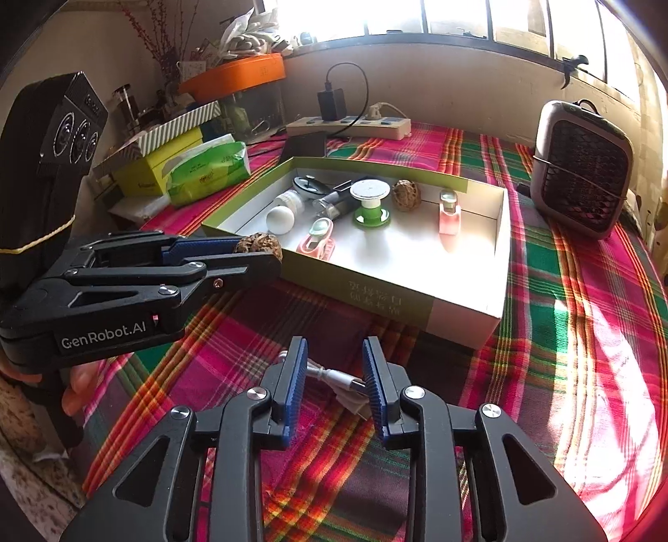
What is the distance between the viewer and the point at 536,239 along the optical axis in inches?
7.28

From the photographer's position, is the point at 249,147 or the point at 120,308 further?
the point at 249,147

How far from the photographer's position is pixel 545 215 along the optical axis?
0.204 metres

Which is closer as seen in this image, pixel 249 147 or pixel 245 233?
pixel 245 233

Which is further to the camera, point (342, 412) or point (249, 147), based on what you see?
point (249, 147)

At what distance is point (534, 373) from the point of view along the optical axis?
0.113m

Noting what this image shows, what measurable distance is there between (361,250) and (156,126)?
2.227 ft

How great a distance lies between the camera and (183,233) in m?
0.280

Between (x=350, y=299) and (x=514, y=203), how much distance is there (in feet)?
0.738

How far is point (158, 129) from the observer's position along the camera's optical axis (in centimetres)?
31.6

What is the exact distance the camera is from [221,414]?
0.070 metres

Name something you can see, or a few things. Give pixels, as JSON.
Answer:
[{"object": "white cable", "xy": [334, 386]}]

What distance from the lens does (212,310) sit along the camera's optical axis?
0.187m

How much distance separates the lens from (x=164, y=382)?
147mm

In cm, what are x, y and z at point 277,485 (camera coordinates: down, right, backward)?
(10.7, -2.8, -9.9)

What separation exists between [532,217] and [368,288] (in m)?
0.211

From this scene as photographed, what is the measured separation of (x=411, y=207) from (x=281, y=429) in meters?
0.209

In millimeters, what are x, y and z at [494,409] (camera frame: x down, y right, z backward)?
(42, 53, -63)
